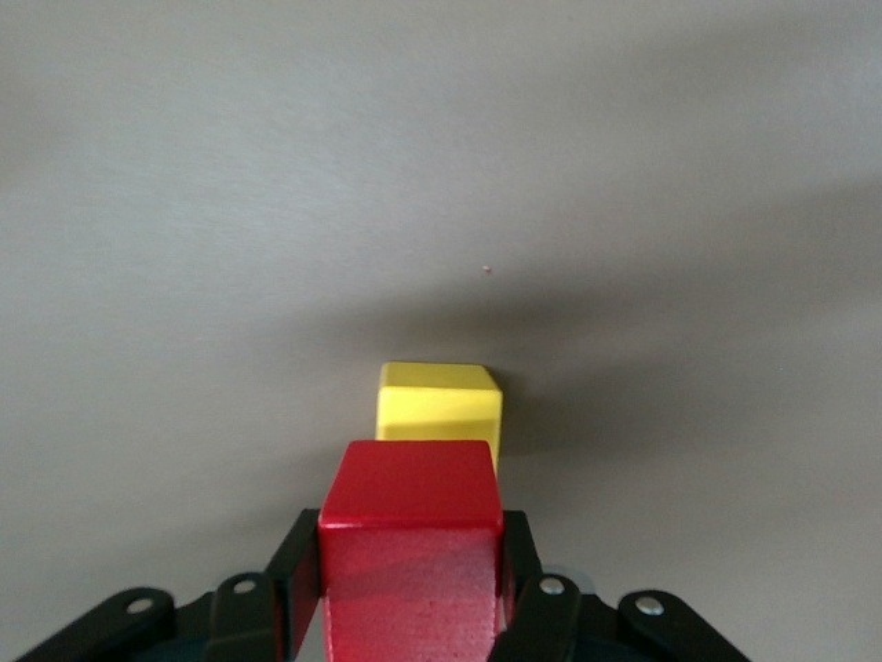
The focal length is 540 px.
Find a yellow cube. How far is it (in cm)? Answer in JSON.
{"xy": [438, 407], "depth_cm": 22.2}
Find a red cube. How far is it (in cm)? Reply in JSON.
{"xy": [409, 559], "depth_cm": 14.2}
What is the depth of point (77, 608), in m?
0.272
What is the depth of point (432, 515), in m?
0.143
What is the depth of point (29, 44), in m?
0.224
